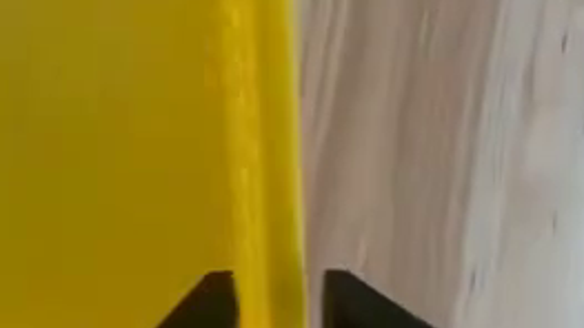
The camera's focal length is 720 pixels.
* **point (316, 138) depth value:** 22.1 cm
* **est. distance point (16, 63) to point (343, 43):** 9.4 cm
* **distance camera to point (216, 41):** 19.7 cm
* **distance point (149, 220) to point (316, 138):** 5.6 cm
